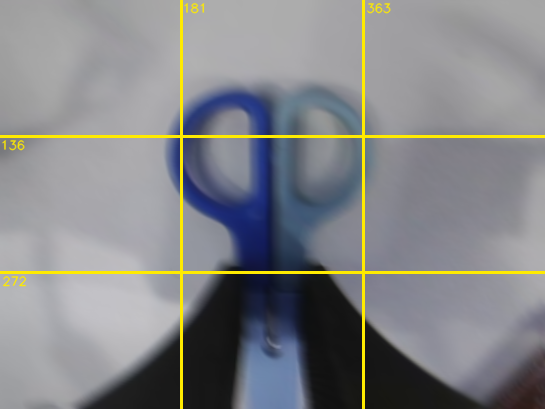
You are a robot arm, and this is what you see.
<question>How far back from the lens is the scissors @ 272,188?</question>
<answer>About 112 mm</answer>
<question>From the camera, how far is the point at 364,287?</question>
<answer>About 123 mm</answer>
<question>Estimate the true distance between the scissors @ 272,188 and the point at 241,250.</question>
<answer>About 19 mm</answer>
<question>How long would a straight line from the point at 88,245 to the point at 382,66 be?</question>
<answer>About 96 mm</answer>
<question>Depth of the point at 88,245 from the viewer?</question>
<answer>About 123 mm</answer>
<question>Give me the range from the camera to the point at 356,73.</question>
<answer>About 110 mm</answer>
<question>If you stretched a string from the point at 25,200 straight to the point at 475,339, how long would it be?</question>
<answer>About 138 mm</answer>
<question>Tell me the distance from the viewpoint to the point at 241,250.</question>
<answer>About 113 mm</answer>
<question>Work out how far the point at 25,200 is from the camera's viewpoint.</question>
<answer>About 120 mm</answer>
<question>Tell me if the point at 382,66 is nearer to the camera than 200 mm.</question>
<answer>Yes</answer>
